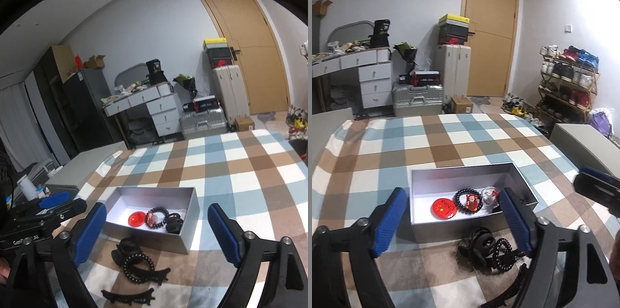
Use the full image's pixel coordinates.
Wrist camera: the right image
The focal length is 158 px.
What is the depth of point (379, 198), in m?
0.256
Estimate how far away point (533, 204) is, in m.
0.197
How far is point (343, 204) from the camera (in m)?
0.230
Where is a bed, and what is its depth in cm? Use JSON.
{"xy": [478, 139], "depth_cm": 44.8}
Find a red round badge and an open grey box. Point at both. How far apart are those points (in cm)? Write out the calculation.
Red round badge: at (444, 207), depth ≈ 24.7 cm
Open grey box: at (467, 177), depth ≈ 26.8 cm
Offset in the image plane ≈ 6.3 cm
Depth offset = 26.8 − 24.7 = 2.1 cm
Distance = √(offset in the image plane² + depth offset²) = √(6.3² + 2.1²) = 6.6 cm
